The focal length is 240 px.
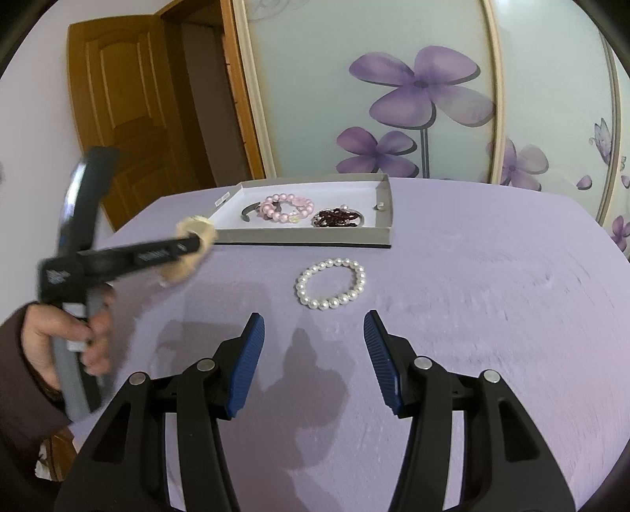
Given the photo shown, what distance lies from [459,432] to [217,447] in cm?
15.4

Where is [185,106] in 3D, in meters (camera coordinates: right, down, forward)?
(-0.995, -1.153, 1.415)

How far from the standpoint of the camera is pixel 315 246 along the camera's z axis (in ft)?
0.98

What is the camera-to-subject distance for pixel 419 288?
0.717ft

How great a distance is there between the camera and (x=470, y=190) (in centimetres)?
37.8

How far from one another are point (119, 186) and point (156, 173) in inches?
11.99

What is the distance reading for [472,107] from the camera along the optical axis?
539 mm

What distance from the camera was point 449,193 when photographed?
375 mm

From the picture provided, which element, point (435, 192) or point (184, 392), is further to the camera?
point (435, 192)

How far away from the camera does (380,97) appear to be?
0.61 m

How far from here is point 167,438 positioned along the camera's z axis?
123 mm

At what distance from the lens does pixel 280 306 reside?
22.9 centimetres

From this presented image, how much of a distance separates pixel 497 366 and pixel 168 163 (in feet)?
6.05

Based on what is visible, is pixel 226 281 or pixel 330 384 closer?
pixel 330 384

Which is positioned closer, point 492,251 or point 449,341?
point 449,341

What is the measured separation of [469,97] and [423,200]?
533 millimetres

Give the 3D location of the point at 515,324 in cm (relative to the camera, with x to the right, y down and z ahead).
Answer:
(18.4, 6.3, 15.9)
